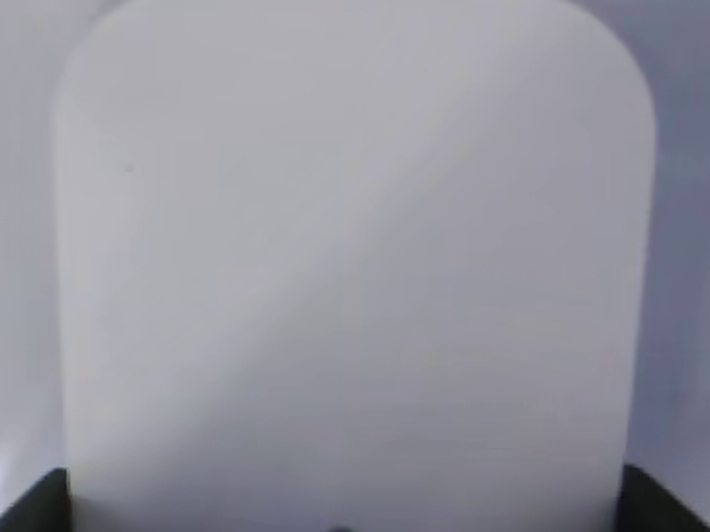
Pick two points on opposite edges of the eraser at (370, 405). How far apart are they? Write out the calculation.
True span ≈ 6.1 cm
Opposite edges: (63, 405), (628, 405)
Apparent span = 628 − 63 = 565 px
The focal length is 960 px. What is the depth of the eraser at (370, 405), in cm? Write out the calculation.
Distance from the camera = focal length × true span / apparent span = 960 × 6.1 / 565 = 10.4 cm
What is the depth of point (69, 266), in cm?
10.0
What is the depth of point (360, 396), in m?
0.102
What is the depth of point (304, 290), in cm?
10.0
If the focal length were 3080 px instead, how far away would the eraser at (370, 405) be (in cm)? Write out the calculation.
Distance from the camera = focal length × true span / apparent span = 3080 × 6.1 / 565 = 33.3 cm
